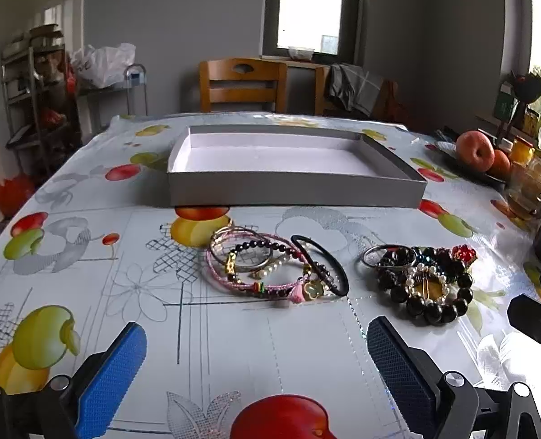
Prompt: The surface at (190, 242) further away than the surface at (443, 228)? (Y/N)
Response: N

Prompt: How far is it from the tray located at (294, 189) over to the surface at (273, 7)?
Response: 138.0cm

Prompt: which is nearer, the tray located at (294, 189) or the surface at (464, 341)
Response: the surface at (464, 341)

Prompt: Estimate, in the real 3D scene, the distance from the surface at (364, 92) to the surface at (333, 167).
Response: 101.6cm

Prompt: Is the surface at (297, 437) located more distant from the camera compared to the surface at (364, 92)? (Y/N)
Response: N

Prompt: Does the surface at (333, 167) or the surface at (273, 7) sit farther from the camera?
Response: the surface at (273, 7)

